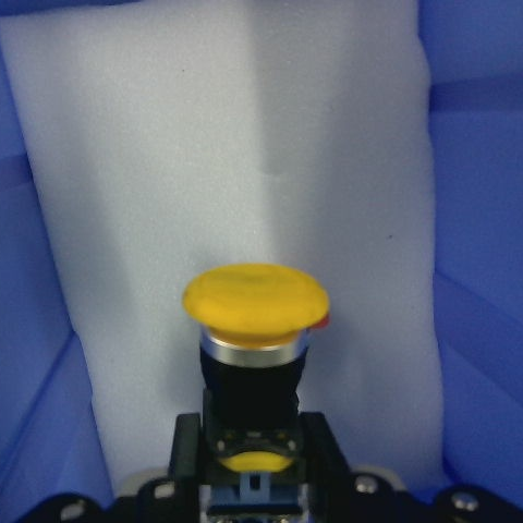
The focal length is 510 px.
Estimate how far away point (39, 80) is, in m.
0.209
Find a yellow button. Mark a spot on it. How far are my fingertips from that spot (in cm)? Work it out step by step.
Where the fingertips would meet: at (249, 444), depth ≈ 16.0 cm
Yellow button: at (252, 304), depth ≈ 13.9 cm
Forward = object depth − fingertip depth = 13.9 − 16.0 = -2.1 cm
Right of the fingertips ≈ -0.1 cm
Down from the fingertips ≈ -4.6 cm
Distance = √(forward² + right² + down²) = √((-2.1)² + (-0.1)² + (-4.6)²) = 5.1 cm
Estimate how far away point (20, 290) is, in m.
0.188
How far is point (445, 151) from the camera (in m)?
0.215
